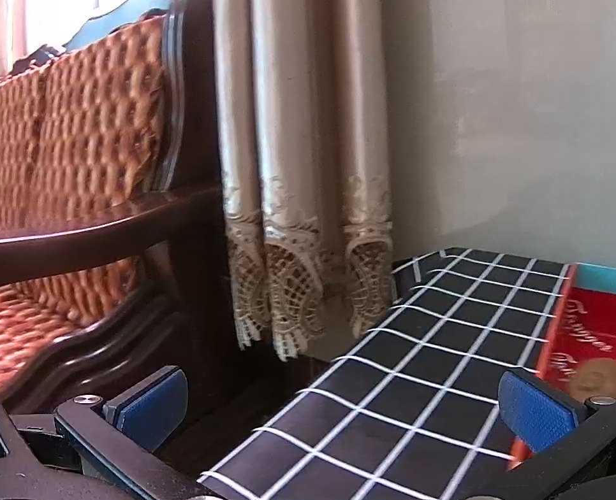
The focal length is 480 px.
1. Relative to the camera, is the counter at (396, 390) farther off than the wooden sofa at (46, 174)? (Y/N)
N
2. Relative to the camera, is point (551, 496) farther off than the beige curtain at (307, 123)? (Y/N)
N
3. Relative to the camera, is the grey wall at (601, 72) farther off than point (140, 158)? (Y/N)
N
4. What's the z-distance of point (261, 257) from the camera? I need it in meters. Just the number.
0.577
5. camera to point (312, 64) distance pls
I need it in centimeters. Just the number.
52.2
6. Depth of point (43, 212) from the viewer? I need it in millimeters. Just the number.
847
